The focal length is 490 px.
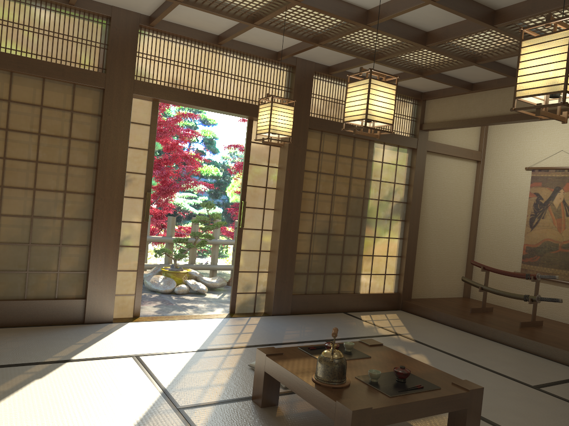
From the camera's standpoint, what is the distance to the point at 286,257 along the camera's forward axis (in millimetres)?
5758

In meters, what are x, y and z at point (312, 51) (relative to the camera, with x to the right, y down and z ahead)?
(0.31, -1.77, 5.39)

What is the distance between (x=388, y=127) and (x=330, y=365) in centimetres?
445

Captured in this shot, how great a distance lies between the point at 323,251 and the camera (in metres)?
6.15

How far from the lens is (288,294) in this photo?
581cm

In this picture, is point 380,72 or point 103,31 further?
point 103,31

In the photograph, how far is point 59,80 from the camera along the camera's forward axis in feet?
14.6

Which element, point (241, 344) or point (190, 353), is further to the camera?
point (241, 344)

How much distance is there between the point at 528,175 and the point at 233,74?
433 centimetres

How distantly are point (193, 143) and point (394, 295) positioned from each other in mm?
6737

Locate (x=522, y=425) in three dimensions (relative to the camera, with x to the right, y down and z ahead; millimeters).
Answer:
(1583, 1417, 3276)

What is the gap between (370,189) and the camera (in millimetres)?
6461

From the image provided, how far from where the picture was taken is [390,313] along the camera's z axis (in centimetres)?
648

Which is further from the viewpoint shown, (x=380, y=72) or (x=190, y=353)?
(x=190, y=353)

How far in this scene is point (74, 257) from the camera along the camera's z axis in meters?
4.65

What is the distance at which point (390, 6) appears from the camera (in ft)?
13.0

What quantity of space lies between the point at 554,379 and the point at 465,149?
3.78 m

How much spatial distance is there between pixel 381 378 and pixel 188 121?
966 centimetres

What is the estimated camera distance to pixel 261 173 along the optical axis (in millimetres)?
5738

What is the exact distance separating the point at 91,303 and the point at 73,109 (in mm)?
1827

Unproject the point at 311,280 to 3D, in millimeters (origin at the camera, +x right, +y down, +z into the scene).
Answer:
(332, 833, 6079)

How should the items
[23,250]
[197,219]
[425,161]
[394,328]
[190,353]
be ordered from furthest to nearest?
[197,219] → [425,161] → [394,328] → [23,250] → [190,353]

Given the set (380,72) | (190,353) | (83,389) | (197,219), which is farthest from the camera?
(197,219)
